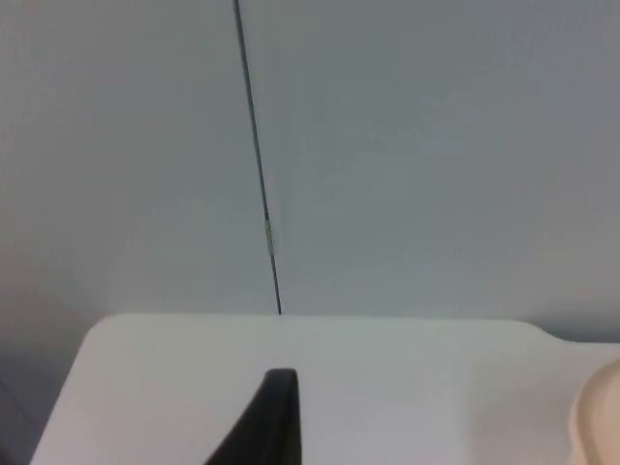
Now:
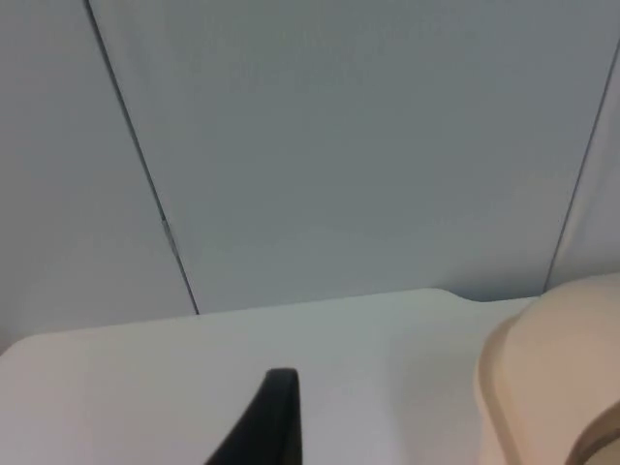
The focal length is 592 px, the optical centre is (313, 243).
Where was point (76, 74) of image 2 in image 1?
[212, 70]
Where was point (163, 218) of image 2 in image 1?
[265, 217]
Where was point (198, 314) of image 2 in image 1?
[280, 314]
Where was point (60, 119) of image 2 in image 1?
[189, 112]
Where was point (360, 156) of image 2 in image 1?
[471, 179]
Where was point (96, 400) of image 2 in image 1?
[177, 384]
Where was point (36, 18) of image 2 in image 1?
[186, 14]
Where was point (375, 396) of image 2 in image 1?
[452, 423]
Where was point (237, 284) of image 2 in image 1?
[324, 290]
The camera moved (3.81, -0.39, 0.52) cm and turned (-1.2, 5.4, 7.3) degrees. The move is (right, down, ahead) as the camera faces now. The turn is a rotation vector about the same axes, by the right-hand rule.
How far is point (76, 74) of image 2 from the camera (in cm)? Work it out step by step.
In image 1: (212, 70)
Lens distortion: small
Without the rotation = (212, 70) rotated by (1.2, -5.4, -7.3) degrees = (130, 71)
Shift in x = 130 − 76 = 54 px
Pixels from centre = 130 − 313 = -183 px
Depth = (focal length × move right − pixels from centre × move ahead) ÷ shift = (592 × 3.81 − (-183) × 0.52) ÷ 54 = (2255.52 − (-95.16)) ÷ 54 = 2350.68 ÷ 54 = 43.5 cm
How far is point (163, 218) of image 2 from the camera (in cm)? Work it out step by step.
In image 1: (265, 217)
Lens distortion: small
Without the rotation = (265, 217) rotated by (1.2, -5.4, -7.3) degrees = (205, 214)
Shift in x = 205 − 163 = 42 px
Pixels from centre = 205 − 313 = -108 px
Depth = (focal length × move right − pixels from centre × move ahead) ÷ shift = (592 × 3.81 − (-108) × 0.52) ÷ 42 = (2255.52 − (-56.16)) ÷ 42 = 2311.68 ÷ 42 = 55.0 cm
